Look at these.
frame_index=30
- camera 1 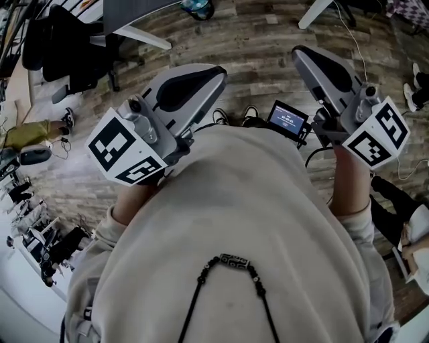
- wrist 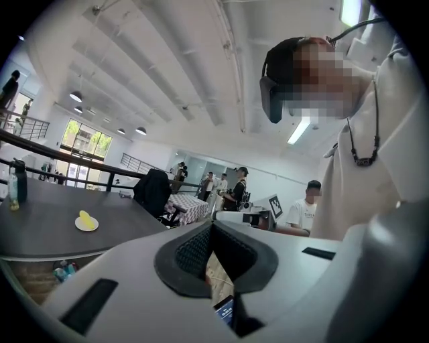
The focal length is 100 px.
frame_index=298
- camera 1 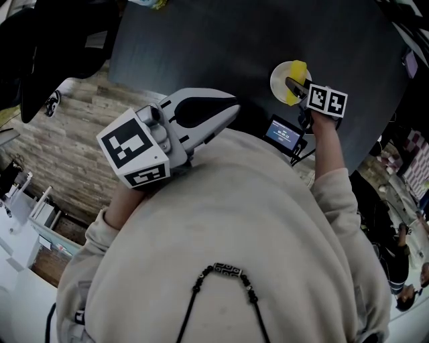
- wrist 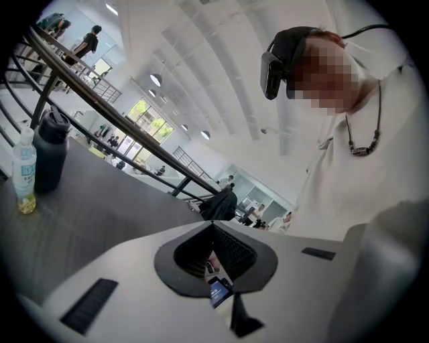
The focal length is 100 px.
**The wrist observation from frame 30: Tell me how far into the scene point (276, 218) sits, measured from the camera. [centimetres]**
Looks like 23.0 cm.

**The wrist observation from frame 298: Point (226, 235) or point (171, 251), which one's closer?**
Point (171, 251), I think.

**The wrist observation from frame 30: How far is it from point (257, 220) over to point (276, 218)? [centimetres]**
Around 5.5 cm, point to point.

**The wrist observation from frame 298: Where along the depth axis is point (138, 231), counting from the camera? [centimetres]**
Roughly 30.3 cm.

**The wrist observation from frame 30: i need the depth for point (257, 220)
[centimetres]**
Roughly 23.1 cm from the viewpoint.

